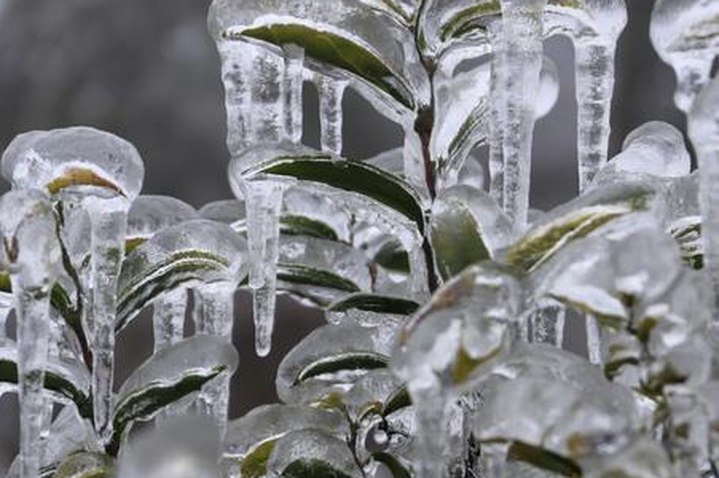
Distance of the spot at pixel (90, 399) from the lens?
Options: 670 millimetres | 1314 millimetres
670 millimetres
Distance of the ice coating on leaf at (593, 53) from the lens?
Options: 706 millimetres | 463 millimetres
706 millimetres
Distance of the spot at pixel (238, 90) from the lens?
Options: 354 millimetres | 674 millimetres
674 millimetres
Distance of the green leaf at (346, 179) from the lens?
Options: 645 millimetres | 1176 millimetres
645 millimetres
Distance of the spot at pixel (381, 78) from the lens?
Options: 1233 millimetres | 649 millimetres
649 millimetres
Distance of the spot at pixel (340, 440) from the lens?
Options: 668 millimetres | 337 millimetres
668 millimetres
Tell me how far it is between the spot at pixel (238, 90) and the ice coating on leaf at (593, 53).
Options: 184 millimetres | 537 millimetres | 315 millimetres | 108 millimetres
108 millimetres
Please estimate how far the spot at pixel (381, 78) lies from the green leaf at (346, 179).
29 millimetres
